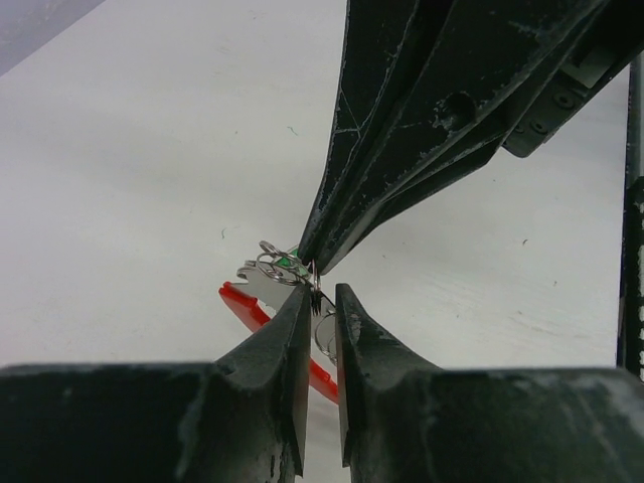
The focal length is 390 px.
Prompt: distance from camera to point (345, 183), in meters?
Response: I'd estimate 0.114 meters.

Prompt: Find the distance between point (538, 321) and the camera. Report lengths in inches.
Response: It's 10.9 inches away.

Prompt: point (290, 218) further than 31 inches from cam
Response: No.

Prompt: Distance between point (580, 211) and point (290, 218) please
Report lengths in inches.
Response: Around 9.6 inches.

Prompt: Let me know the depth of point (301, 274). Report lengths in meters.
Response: 0.146 meters from the camera.

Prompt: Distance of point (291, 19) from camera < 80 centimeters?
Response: Yes.

